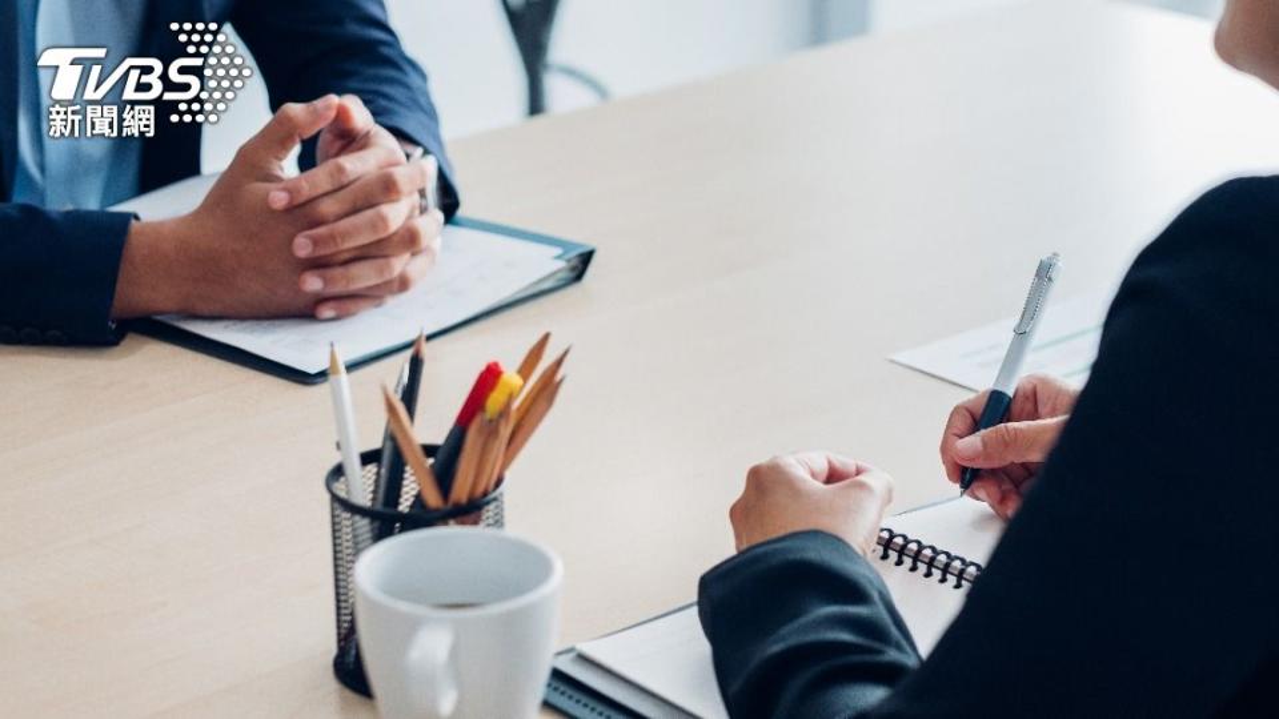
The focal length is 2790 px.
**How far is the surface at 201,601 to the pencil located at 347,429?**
roughly 0.18 m

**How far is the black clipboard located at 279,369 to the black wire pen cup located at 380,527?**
roughly 0.45 m

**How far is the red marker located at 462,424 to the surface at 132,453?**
roughly 0.38 m

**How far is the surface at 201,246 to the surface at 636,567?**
roughly 0.48 m

